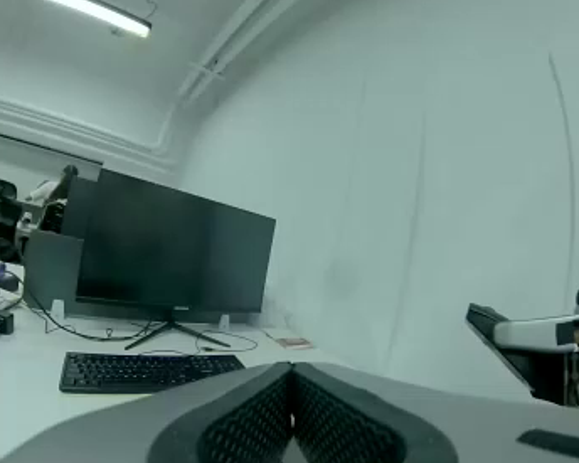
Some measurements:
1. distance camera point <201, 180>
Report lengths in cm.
About 264.3 cm from the camera.
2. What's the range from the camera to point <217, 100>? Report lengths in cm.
About 305.8 cm from the camera.
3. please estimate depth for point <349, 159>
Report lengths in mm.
Somewhere near 1105 mm.
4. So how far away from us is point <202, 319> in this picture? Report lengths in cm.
Roughly 89.6 cm.
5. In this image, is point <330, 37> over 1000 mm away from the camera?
Yep
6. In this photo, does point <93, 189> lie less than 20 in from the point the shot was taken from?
Nope
